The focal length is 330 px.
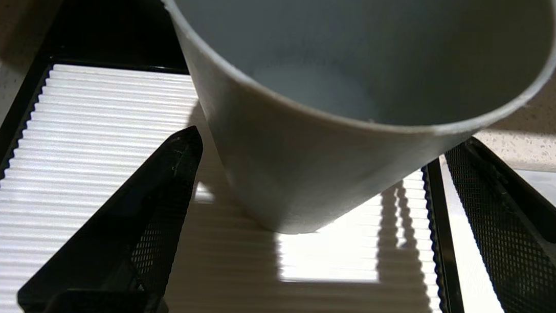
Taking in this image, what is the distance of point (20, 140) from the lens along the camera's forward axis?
0.518 feet

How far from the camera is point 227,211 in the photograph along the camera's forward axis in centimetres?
14.9

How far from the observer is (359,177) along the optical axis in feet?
0.205

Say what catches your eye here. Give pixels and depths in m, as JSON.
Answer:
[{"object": "white ribbed top panel", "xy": [97, 146], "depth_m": 0.159}, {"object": "cup", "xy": [286, 171], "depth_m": 0.068}]

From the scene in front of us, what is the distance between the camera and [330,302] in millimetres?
136

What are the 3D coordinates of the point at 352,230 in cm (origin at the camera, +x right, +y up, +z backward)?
(3.4, -3.4, -15.0)

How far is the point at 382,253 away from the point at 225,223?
0.233 feet

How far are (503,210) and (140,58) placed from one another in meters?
0.179

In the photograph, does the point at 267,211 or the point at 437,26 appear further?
the point at 267,211

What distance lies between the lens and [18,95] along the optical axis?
167 mm

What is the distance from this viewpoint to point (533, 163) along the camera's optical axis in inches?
10.04

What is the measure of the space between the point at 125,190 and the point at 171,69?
4.43 inches

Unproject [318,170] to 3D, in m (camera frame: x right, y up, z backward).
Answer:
(0.007, -0.003, -0.062)

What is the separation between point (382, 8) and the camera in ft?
0.334

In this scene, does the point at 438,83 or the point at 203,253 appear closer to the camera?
the point at 438,83

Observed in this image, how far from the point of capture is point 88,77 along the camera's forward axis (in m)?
0.175

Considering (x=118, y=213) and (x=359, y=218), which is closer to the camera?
(x=118, y=213)
